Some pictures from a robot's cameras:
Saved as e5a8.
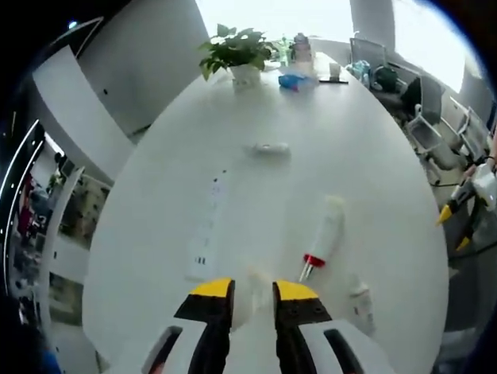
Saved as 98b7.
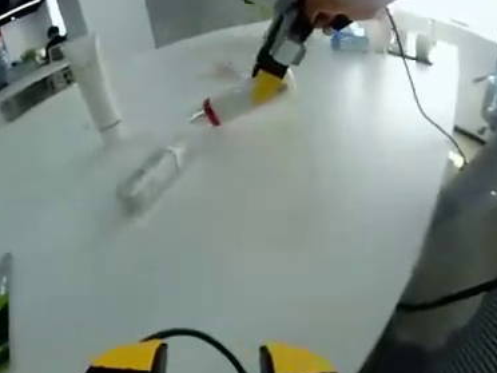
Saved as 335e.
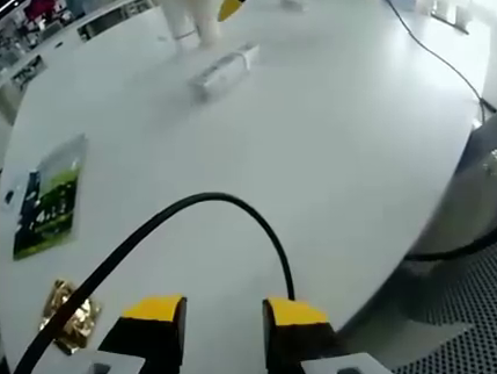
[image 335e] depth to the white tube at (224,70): 0.269 metres
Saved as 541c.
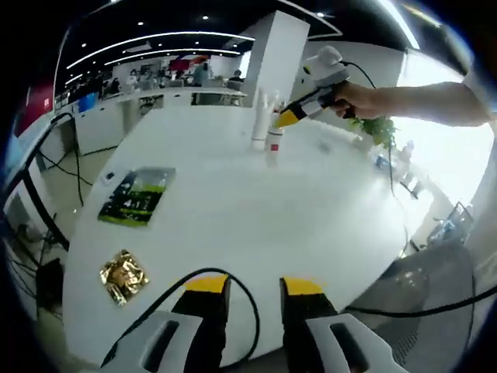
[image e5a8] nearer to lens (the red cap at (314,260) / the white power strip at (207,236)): the red cap
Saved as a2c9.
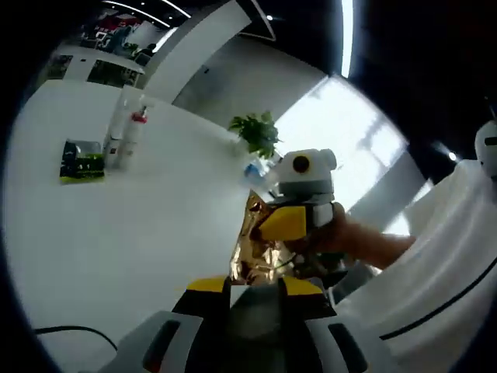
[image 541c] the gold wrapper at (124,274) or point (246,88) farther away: point (246,88)
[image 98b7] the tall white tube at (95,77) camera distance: 0.347 metres
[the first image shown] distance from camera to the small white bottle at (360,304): 0.172 metres
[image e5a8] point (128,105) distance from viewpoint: 2.063 metres
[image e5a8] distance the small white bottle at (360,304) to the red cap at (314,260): 0.114 metres
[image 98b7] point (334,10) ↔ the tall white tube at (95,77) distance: 0.330 metres
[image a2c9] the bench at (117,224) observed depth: 0.212 metres
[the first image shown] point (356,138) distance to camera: 0.398 metres
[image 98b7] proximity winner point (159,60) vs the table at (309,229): the table at (309,229)
